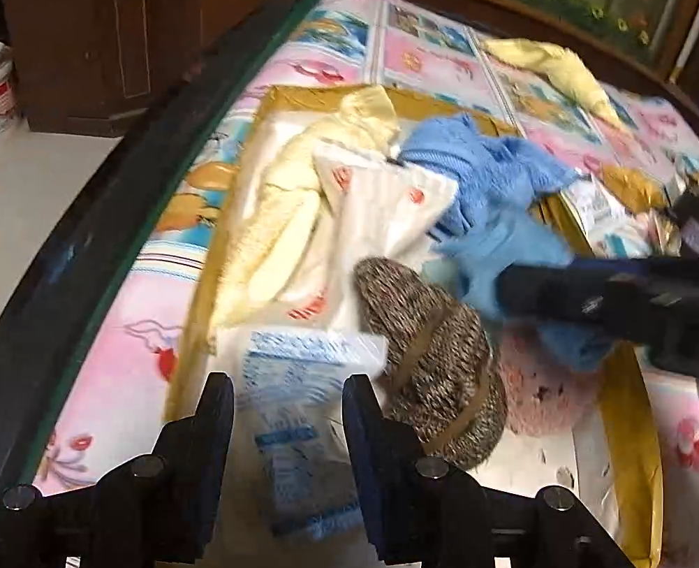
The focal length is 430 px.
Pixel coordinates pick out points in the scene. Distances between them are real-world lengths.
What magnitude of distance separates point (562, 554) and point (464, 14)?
141.8cm

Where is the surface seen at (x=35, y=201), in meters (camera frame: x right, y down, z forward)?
(-1.005, -0.275, 1.109)

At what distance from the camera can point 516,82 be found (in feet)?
1.581

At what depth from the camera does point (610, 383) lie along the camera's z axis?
177 mm

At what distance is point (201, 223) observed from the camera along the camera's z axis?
8.53 inches

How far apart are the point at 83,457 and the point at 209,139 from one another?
21.6 centimetres

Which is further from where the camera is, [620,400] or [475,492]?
[620,400]

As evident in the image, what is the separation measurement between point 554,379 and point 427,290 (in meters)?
0.076

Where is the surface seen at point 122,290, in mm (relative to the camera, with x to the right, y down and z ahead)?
(-106, 3, 182)

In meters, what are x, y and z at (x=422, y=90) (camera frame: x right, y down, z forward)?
(0.076, -0.186, 0.386)

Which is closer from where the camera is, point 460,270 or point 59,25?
point 460,270

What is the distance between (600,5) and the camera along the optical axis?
1.074 meters

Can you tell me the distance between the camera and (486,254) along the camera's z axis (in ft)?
0.565

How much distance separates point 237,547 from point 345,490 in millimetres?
42

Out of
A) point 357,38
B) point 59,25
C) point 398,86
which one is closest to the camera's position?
point 398,86

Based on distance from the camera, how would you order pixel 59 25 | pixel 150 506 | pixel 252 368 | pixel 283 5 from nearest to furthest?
pixel 150 506 → pixel 252 368 → pixel 283 5 → pixel 59 25

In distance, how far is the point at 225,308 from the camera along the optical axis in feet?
0.538

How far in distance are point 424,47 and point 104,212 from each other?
43.8cm

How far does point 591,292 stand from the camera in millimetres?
124

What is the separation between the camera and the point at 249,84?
1.051 ft

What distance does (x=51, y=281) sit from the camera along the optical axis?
0.173 metres

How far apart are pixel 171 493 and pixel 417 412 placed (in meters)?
0.091

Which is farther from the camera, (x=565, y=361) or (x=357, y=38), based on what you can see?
(x=357, y=38)
